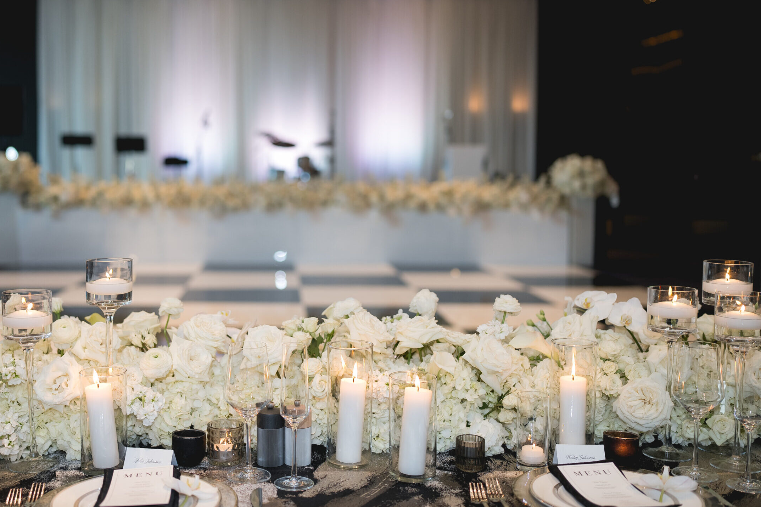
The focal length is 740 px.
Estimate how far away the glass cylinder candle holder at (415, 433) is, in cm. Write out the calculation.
Endpoints: (413, 370), (413, 482)
Physical size ≈ 17.4 cm
Size in pixels = 482 - 370 = 112 px
Depth = focal length * physical size / size in pixels = 740 * 17.4 / 112 = 115.0 cm
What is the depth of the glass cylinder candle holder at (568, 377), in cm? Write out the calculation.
Endpoints: (574, 338), (574, 444)
Physical size ≈ 17.8 cm
Size in pixels = 444 - 338 = 106 px
Depth = focal length * physical size / size in pixels = 740 * 17.8 / 106 = 124.3 cm
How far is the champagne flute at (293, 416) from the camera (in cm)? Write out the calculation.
Endpoints: (294, 342), (294, 491)
Physical size ≈ 22.9 cm
Size in pixels = 491 - 342 = 149 px
Depth = focal length * physical size / size in pixels = 740 * 22.9 / 149 = 113.7 cm
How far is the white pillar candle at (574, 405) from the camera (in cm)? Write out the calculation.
Endpoints: (573, 376), (572, 444)
Physical size ≈ 11.6 cm
Size in pixels = sqrt((573 - 572)^2 + (444 - 376)^2) = 68 px
Depth = focal length * physical size / size in pixels = 740 * 11.6 / 68 = 126.2 cm
